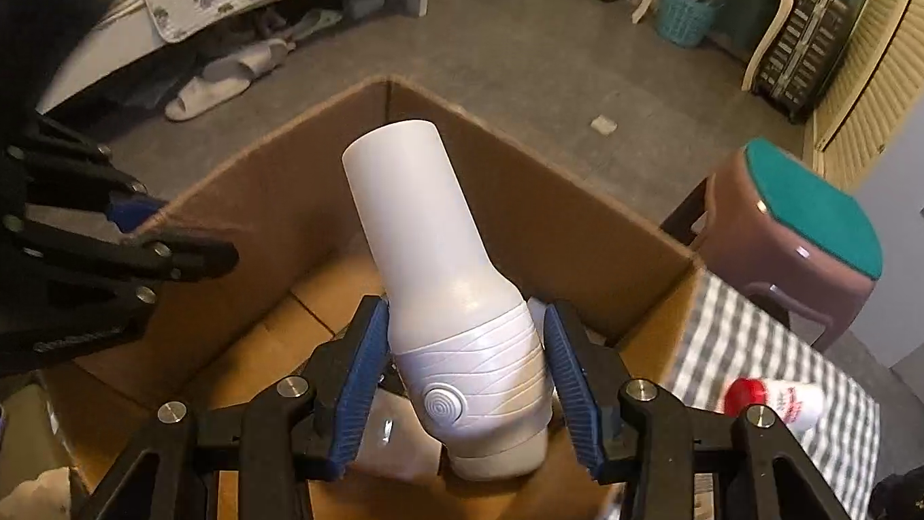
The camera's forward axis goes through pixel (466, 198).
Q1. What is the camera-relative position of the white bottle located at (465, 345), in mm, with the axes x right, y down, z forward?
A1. [0, 38, 103]

